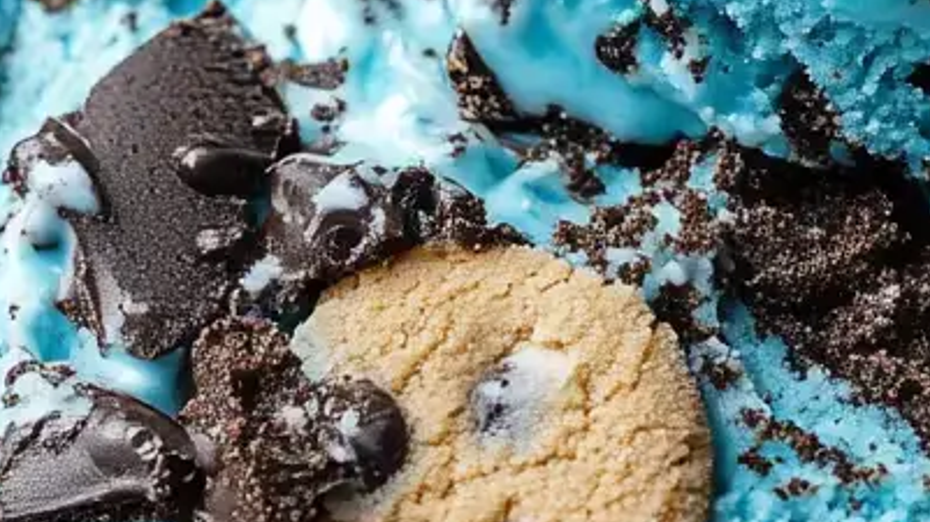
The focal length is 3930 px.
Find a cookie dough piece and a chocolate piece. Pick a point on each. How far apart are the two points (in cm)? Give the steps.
Cookie dough piece: at (504, 493), depth ≈ 26.5 cm
Chocolate piece: at (151, 191), depth ≈ 27.8 cm
Gap across the image ≈ 3.3 cm
Depth gap = 27.8 - 26.5 = 1.3 cm
Distance = √(gap across the image² + depth gap²) = √(3.3² + 1.3²) = 3.5 cm
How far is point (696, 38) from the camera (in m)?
0.27
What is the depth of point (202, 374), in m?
0.27
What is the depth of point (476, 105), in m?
0.28
